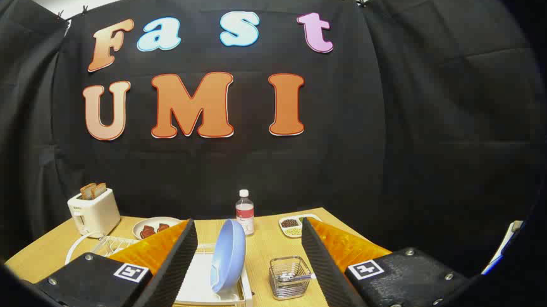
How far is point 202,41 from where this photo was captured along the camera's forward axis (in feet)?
2.448

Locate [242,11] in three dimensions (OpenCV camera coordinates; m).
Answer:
(-0.124, -0.776, 0.760)

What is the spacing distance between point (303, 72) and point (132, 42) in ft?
2.752

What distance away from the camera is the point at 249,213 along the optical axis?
2.047 feet

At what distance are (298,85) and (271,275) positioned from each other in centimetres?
80.6

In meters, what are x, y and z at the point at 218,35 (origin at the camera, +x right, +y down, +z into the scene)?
(-0.231, -0.606, 0.756)

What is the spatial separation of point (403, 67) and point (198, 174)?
3.526 ft

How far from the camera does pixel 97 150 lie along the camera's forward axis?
2.329ft

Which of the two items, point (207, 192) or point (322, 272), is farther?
point (207, 192)

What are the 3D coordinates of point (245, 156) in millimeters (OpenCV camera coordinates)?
(-116, 17, 846)

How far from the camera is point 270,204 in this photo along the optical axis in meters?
0.890

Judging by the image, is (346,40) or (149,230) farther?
(346,40)

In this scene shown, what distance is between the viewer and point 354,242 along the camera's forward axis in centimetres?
10.4

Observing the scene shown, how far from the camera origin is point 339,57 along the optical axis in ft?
2.871

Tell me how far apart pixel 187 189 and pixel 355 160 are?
0.766m

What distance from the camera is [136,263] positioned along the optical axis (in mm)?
72

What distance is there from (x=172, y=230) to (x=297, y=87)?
0.850 m

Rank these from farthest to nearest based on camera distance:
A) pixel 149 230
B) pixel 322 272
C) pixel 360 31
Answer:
pixel 360 31 → pixel 149 230 → pixel 322 272

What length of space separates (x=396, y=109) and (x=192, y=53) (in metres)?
0.975

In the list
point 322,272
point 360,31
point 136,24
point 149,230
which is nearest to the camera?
point 322,272

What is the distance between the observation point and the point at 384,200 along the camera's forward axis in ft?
3.062

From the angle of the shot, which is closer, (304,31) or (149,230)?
(149,230)

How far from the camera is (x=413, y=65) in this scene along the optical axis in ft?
2.277
